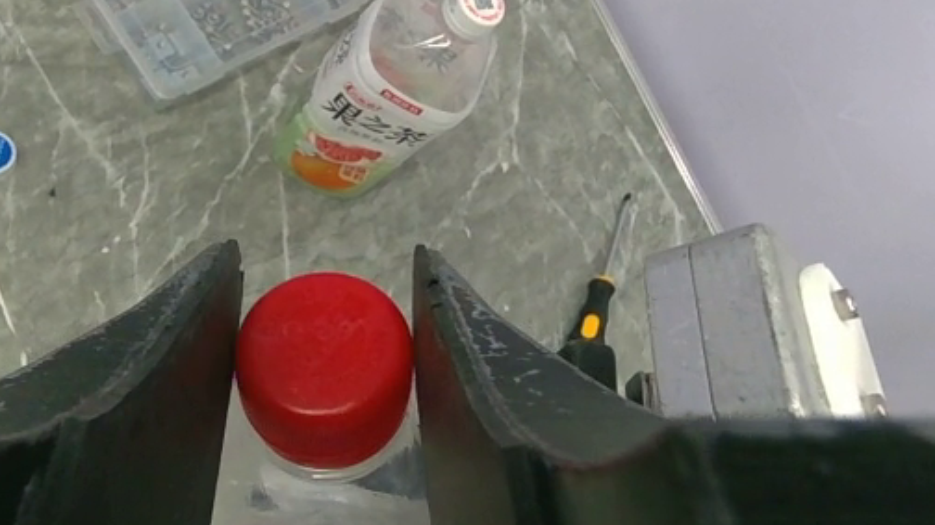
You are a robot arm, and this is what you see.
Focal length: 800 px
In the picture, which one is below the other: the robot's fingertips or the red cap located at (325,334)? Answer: the red cap located at (325,334)
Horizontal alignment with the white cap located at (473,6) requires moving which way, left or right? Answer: right
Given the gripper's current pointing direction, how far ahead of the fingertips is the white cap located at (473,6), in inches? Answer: approximately 10.0 inches
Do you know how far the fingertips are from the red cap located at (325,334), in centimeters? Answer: approximately 1.5 centimeters
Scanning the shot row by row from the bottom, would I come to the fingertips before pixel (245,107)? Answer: yes
